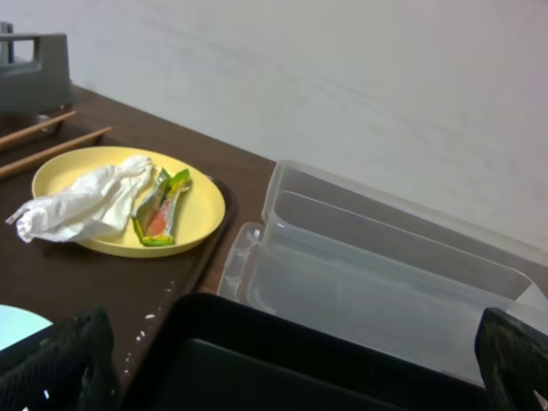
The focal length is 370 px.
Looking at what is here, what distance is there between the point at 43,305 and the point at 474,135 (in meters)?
0.58

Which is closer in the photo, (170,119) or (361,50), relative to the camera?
(361,50)

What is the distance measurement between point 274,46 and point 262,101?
0.275 ft

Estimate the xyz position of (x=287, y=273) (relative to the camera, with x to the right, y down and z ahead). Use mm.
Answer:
(11, 55, 302)

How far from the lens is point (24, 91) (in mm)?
473

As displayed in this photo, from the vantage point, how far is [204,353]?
0.28 m

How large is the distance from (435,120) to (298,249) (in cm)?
39.2

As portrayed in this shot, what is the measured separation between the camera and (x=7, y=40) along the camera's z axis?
0.43 meters

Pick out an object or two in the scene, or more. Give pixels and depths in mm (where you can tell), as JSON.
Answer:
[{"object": "green-and-orange wrapper", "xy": [161, 206], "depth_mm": 395}, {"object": "yellow plate", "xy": [202, 206], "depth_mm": 424}, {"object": "clear tub", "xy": [405, 274]}, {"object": "white napkin", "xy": [80, 204], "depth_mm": 327}]

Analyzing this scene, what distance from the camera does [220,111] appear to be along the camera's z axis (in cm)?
60.8

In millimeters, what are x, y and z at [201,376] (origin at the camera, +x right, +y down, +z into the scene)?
(-51, 121, 265)

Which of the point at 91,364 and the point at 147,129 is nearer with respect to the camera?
the point at 91,364

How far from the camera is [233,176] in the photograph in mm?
539

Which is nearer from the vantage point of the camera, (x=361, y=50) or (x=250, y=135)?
(x=361, y=50)

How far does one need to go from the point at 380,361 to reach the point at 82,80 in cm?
61.9

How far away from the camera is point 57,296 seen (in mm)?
283

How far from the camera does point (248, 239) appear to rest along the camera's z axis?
0.41 m

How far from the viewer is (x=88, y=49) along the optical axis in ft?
1.97
